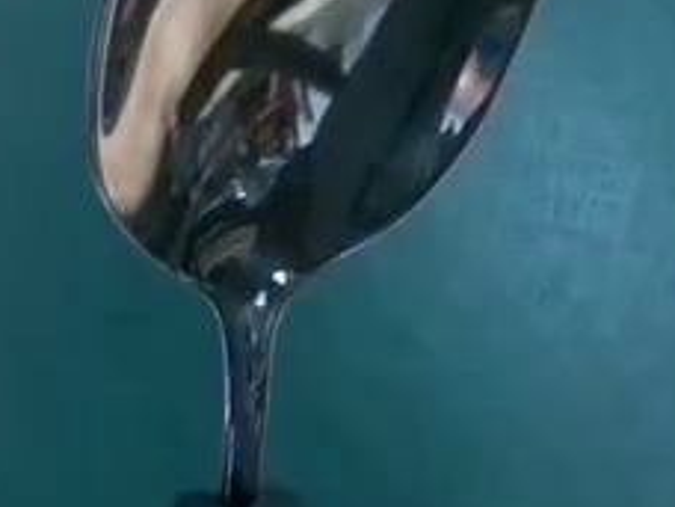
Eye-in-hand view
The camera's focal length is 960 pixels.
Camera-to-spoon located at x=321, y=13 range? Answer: Estimated at 11.0 centimeters.
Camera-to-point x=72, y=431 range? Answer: Estimated at 24.6 centimeters.
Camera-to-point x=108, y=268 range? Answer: Estimated at 25.5 centimeters.
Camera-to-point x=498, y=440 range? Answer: Estimated at 23.7 centimeters.
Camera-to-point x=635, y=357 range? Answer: Estimated at 24.0 centimeters.
